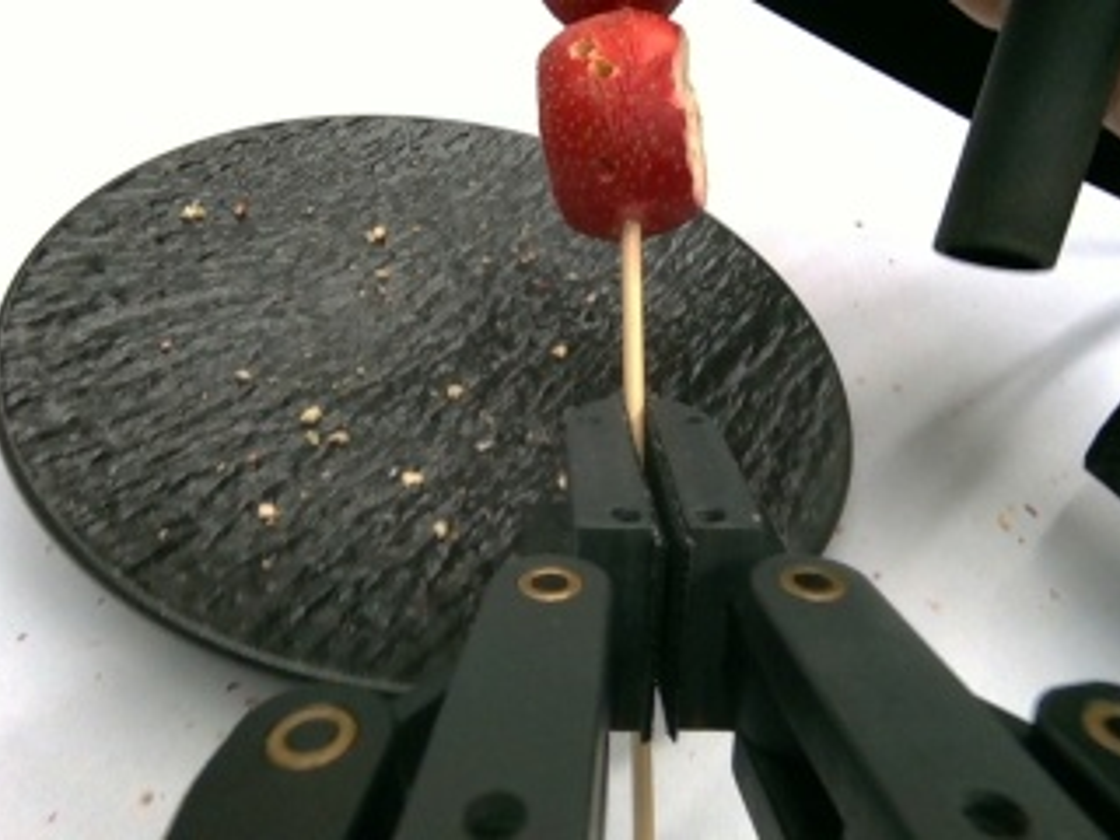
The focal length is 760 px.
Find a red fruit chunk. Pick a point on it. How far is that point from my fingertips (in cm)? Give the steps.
Where the fingertips would meet: at (618, 470), depth ≈ 11.4 cm
Red fruit chunk: at (617, 103), depth ≈ 9.7 cm
Ahead = object depth − fingertip depth = 9.7 − 11.4 = -1.7 cm
Right of the fingertips ≈ -0.1 cm
Down from the fingertips ≈ -4.8 cm
Total distance = √(ahead² + right² + down²) = √((-1.7)² + (-0.1)² + (-4.8)²) = 5.1 cm
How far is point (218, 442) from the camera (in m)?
0.165
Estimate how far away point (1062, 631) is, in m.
0.194
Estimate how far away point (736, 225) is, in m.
0.305
